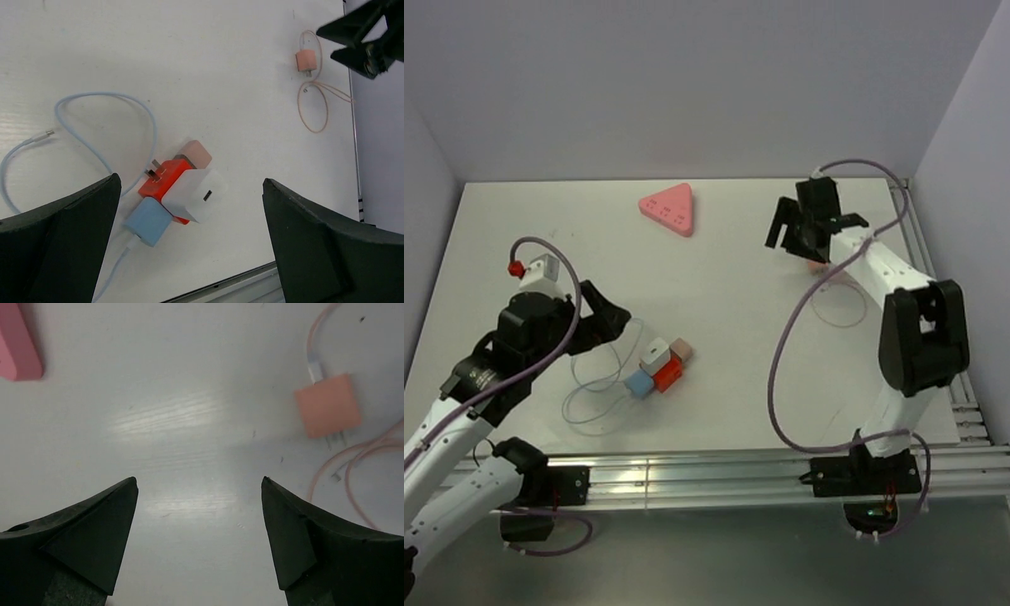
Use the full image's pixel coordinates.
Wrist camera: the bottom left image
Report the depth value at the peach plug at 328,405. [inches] ~7.4 in.
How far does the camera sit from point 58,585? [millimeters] ~74 mm.
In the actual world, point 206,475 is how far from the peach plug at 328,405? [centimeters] ~12.8 cm.
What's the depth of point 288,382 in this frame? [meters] ~0.216 m.
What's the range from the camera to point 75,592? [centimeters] ~8.3 cm.
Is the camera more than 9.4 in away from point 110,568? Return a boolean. False
